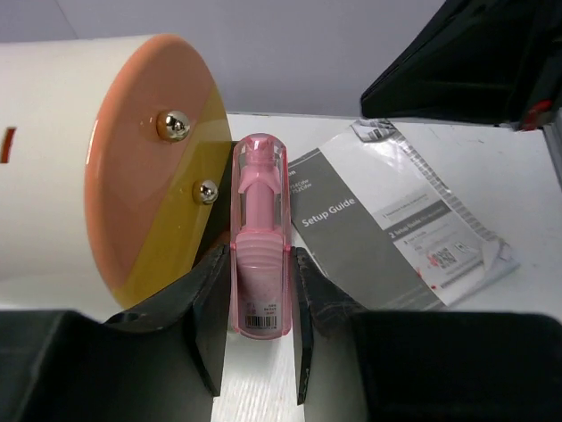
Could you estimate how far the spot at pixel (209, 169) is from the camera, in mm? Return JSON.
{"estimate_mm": 324}
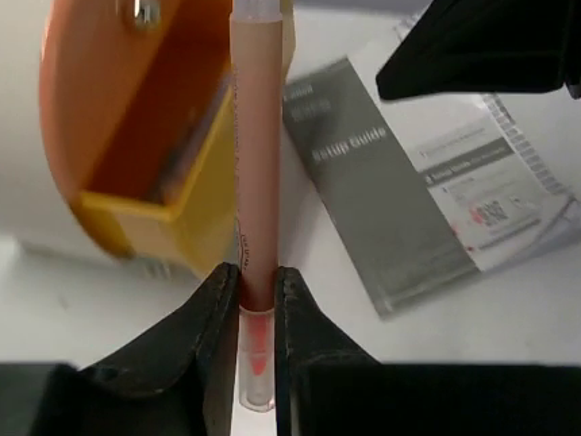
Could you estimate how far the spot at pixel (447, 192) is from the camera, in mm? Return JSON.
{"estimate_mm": 452}
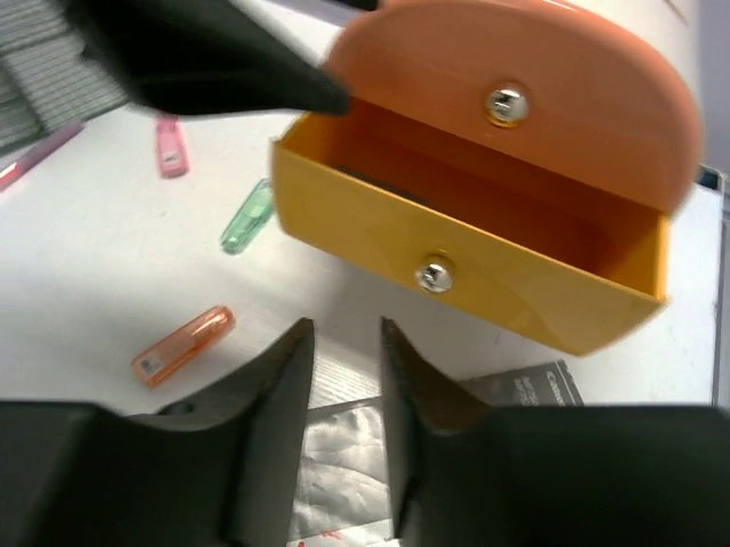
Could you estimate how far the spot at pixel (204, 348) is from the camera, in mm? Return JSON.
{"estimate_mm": 361}
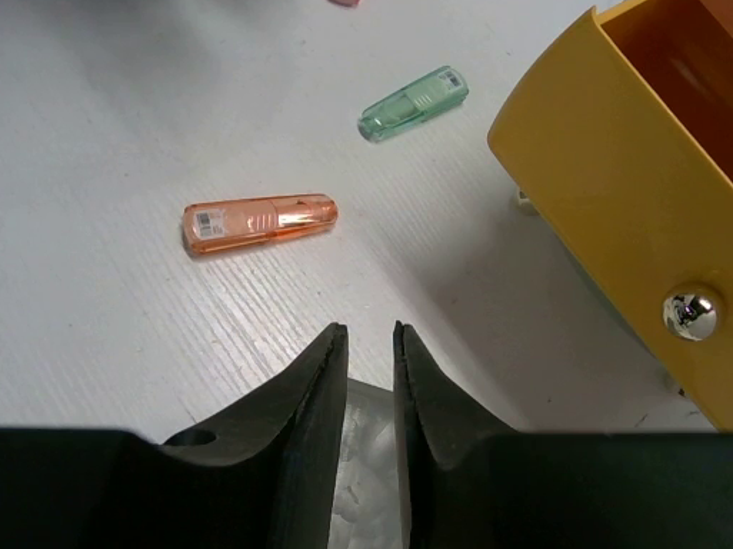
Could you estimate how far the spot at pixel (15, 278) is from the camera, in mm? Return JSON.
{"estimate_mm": 278}
